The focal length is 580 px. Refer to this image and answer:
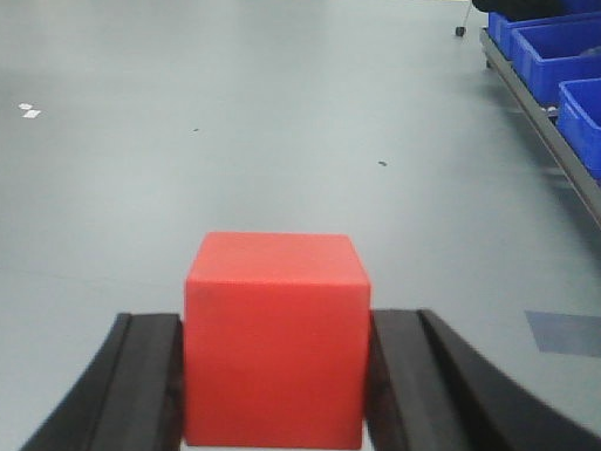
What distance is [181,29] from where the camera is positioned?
3.061m

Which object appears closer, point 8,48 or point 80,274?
point 80,274

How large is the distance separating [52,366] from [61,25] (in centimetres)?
236.1

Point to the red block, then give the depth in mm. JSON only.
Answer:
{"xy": [275, 342], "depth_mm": 108}

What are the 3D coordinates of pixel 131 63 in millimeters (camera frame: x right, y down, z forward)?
(-794, -763, 2674)

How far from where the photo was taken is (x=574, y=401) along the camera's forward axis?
130.6 centimetres

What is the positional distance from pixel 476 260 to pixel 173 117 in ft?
4.170

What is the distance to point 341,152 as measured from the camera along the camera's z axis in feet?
6.871

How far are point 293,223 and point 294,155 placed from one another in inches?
15.64

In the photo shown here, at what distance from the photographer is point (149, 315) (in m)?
0.114

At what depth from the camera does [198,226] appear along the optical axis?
5.621 feet

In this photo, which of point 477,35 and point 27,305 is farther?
point 477,35

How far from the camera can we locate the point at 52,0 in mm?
3374

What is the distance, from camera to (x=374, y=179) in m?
1.963

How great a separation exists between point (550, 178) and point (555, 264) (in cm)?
46.8

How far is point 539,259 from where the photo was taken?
167.6 centimetres

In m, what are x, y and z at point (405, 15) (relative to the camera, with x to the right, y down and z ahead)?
(0.618, -1.234, 3.396)

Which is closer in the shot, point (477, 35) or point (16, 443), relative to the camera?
point (16, 443)
